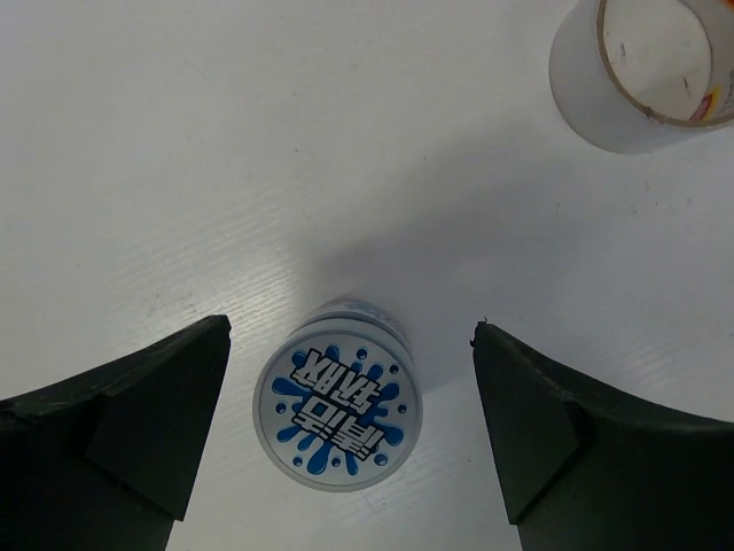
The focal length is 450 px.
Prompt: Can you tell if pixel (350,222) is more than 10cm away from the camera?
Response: yes

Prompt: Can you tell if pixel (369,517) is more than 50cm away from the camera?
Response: no

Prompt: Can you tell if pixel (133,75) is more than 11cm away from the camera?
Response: yes

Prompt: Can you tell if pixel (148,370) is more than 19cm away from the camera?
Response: no

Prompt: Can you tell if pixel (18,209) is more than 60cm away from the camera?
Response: no

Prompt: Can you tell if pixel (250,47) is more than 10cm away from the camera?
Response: yes

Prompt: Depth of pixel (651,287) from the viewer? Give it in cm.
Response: 23.0

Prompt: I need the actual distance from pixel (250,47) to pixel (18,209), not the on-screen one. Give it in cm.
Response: 14.8

